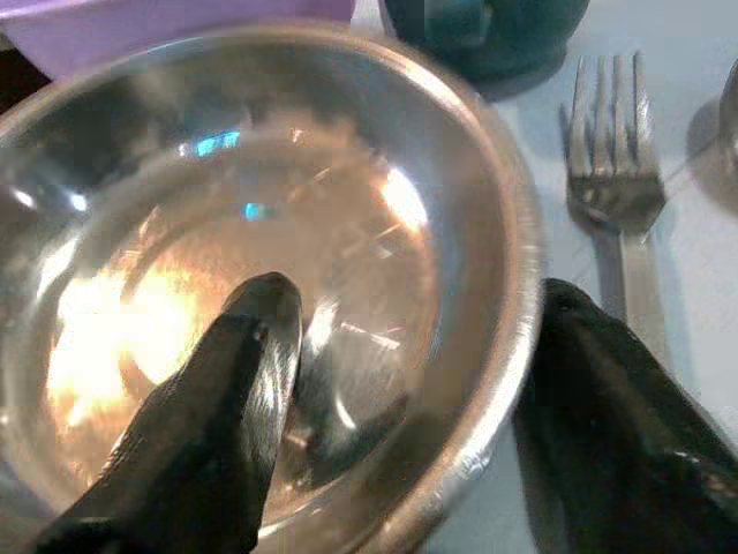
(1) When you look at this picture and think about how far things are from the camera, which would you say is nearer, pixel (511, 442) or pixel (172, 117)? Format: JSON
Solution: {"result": "pixel (511, 442)"}
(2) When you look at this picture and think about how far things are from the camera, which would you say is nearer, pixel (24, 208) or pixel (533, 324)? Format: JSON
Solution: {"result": "pixel (533, 324)"}
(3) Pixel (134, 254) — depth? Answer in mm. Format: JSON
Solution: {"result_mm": 143}
